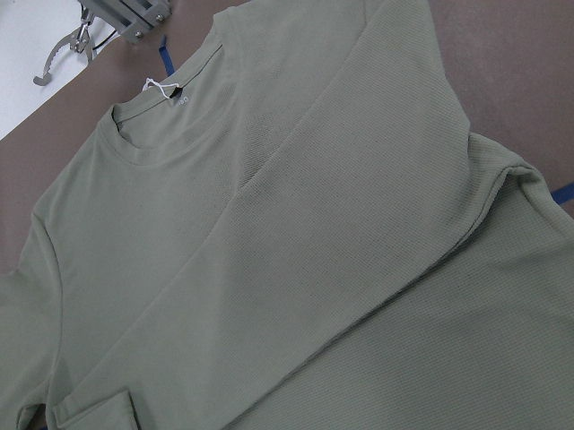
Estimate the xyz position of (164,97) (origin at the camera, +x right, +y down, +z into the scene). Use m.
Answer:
(-0.138, -0.130, 0.464)

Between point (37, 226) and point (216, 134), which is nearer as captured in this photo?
point (216, 134)

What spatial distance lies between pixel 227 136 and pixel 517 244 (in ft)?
0.89

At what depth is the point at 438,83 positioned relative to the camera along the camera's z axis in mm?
318

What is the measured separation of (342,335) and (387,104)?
7.52 inches

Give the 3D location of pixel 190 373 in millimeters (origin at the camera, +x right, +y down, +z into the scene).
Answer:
(-88, 144, 375)

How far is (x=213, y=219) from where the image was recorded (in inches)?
15.79

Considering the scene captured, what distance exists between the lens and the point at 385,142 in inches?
13.30

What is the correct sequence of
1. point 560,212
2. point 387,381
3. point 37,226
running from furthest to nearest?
point 37,226 > point 387,381 > point 560,212

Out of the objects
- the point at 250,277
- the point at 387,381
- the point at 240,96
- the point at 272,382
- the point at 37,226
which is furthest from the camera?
the point at 37,226

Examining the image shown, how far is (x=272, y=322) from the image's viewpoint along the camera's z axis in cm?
35.0

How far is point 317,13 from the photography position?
1.301 ft

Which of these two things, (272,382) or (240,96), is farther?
(240,96)

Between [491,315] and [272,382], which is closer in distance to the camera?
[491,315]

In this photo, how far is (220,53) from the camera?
441 mm

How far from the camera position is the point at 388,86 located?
0.34 meters

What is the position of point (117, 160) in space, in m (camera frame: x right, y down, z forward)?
(-0.196, -0.061, 0.478)

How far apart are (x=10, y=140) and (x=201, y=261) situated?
1.281 feet

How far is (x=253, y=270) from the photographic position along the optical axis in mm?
368

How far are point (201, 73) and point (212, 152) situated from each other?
0.316 ft

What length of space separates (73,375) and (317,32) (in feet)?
1.42

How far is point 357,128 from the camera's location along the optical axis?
352 mm

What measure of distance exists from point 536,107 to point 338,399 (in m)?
0.26
